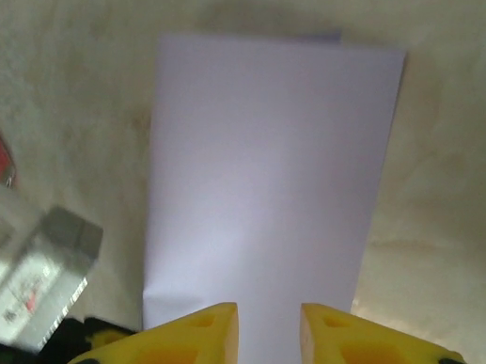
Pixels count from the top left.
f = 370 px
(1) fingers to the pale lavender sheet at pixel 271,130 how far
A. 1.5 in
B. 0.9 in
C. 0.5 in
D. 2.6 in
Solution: D.
